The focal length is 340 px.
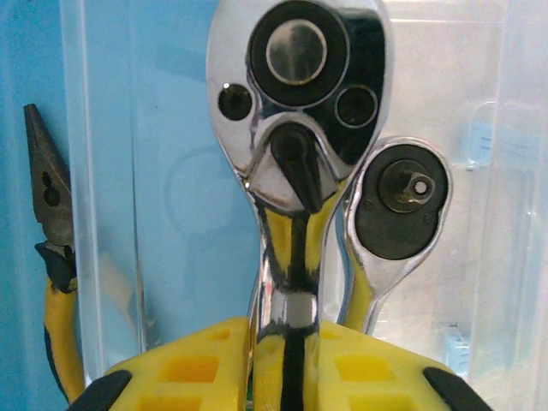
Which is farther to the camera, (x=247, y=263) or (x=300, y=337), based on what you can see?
(x=247, y=263)

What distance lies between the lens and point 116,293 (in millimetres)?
175

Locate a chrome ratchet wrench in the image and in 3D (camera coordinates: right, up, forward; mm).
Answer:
(295, 95), at (5, 20, 62)

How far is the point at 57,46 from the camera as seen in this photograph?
15.8 cm

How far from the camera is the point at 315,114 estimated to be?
0.062m

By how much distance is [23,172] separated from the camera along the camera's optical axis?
16.3cm

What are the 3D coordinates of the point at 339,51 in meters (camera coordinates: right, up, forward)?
(0.013, 0.028, 0.060)

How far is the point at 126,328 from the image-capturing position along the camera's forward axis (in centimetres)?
17.7

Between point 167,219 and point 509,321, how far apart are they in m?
0.193

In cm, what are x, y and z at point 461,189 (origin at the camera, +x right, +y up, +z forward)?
(9.9, 0.9, 17.3)

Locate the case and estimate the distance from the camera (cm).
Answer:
(29, 68), 15.8 cm

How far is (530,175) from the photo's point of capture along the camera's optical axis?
0.172 meters

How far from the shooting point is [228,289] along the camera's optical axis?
177mm

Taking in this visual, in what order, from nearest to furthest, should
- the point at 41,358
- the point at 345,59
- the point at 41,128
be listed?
the point at 345,59, the point at 41,128, the point at 41,358

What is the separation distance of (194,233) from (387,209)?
4.41 inches

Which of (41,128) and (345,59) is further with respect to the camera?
(41,128)

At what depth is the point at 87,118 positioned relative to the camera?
6.41 inches

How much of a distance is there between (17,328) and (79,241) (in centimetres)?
5.8

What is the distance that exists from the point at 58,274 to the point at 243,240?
9.1 cm
